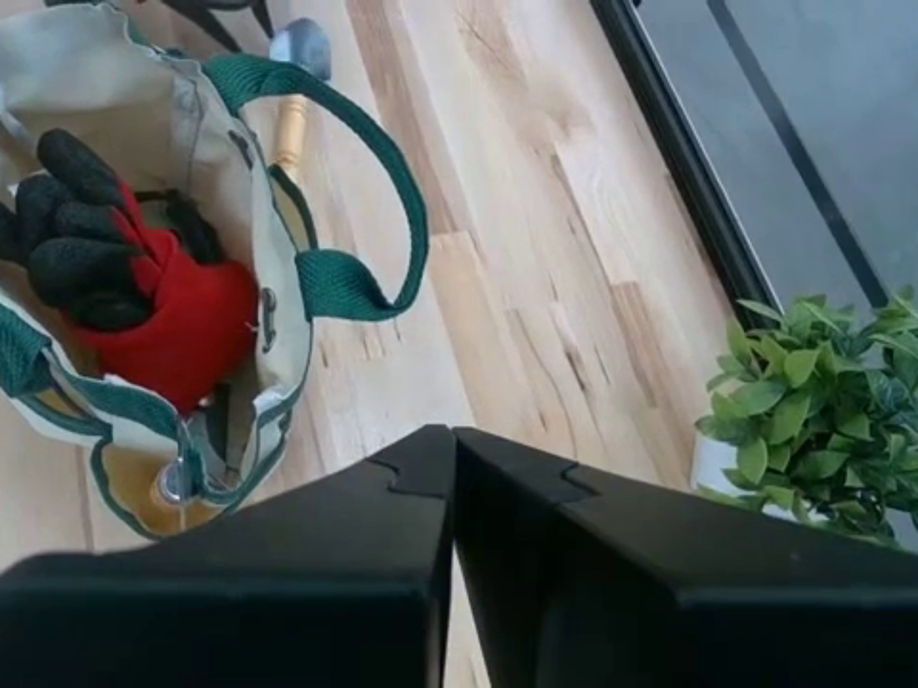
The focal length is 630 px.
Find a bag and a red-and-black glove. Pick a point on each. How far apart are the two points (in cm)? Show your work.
Bag: at (54, 69), depth ≈ 26.2 cm
Red-and-black glove: at (159, 308), depth ≈ 27.1 cm
Difference across the image ≈ 10.9 cm
Depth difference = 27.1 − 26.2 = 0.9 cm
Distance = √(difference across the image² + depth difference²) = √(10.9² + 0.9²) = 10.9 cm
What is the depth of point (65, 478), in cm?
32.0
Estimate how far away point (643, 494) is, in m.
0.066
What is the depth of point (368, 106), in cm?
45.2
